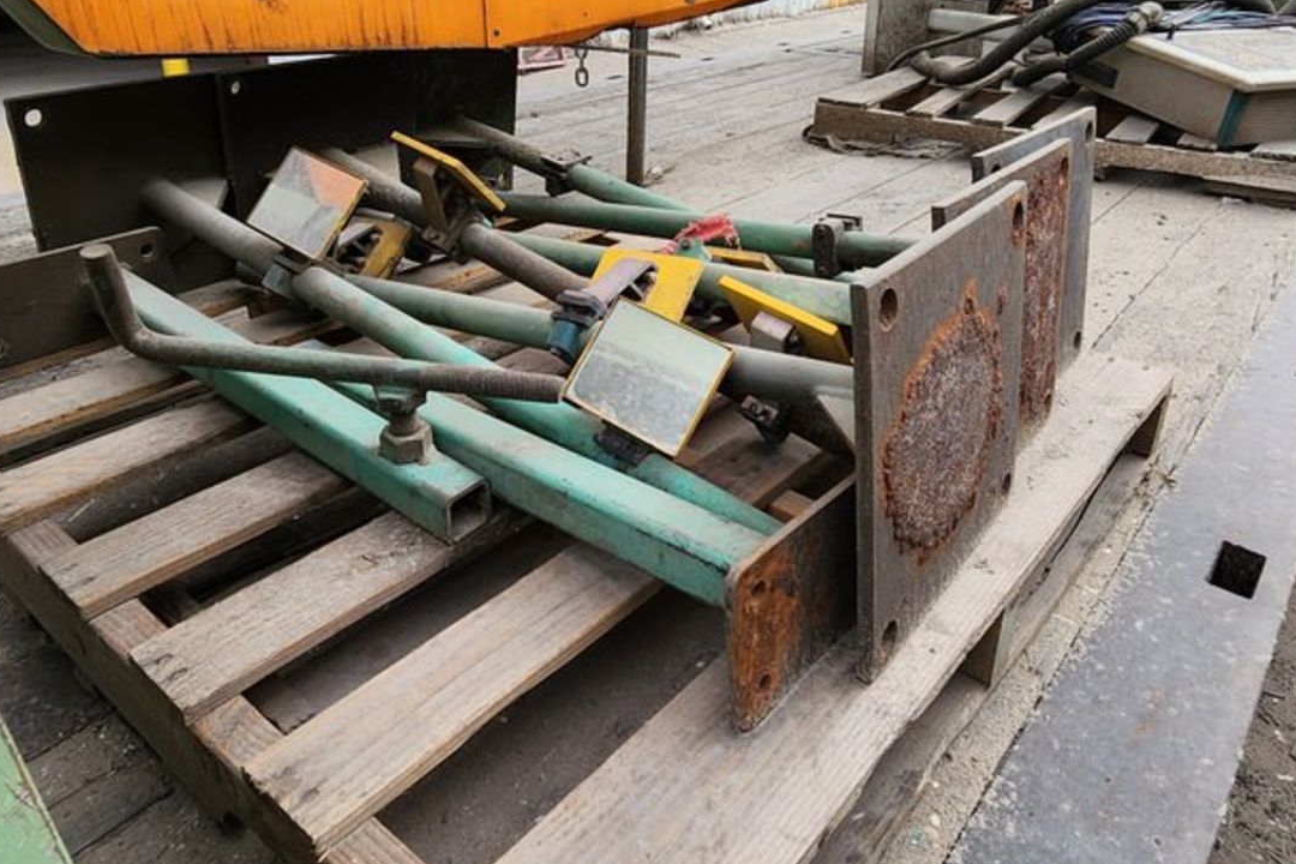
**Question:** Which is nearer to us in this shot, the hydraulic hose located at 1075,7 or the green metal pipe located at 423,341?
a) the green metal pipe b) the hydraulic hose
**Answer:** a

